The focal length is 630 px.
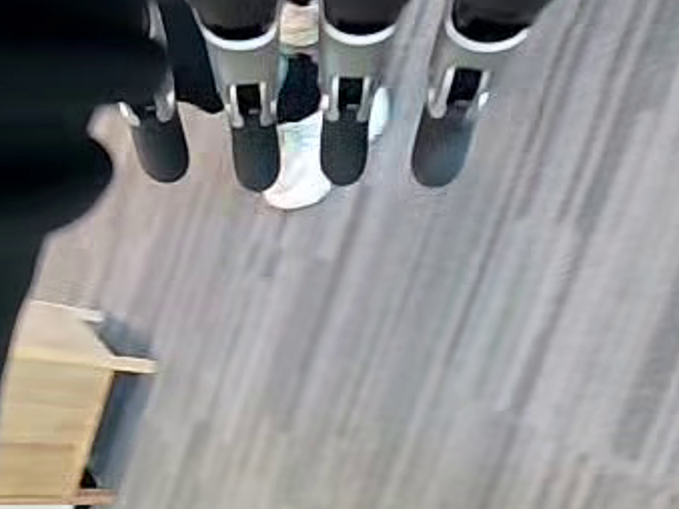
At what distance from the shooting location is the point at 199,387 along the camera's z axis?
1144mm

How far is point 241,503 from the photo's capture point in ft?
3.264

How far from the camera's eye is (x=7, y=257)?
58mm

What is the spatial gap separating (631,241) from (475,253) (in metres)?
0.170

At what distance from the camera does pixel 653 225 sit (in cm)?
65.2

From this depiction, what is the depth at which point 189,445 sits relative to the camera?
1.128m

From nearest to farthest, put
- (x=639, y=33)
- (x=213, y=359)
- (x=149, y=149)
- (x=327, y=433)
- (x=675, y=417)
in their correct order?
(x=149, y=149)
(x=675, y=417)
(x=639, y=33)
(x=327, y=433)
(x=213, y=359)

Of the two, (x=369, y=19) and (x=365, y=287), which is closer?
(x=369, y=19)

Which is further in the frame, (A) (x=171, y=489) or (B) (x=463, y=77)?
(A) (x=171, y=489)

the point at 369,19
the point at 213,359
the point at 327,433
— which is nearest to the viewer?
the point at 369,19

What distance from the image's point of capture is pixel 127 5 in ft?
0.194

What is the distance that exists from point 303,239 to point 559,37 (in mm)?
450

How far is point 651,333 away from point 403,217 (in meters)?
0.338

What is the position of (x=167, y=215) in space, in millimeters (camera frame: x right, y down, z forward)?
(-382, -87, 1366)

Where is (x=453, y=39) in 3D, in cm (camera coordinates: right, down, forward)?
(2.1, -4.1, 12.7)

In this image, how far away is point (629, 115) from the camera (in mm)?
690

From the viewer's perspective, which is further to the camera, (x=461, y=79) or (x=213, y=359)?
(x=213, y=359)

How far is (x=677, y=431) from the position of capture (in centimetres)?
60.3

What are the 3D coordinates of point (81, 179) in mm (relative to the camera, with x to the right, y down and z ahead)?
(-26, -8, 61)

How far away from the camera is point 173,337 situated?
4.093 ft

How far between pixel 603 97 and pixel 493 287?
22.8 centimetres

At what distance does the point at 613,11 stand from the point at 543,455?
0.471 m

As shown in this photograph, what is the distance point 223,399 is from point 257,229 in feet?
1.005
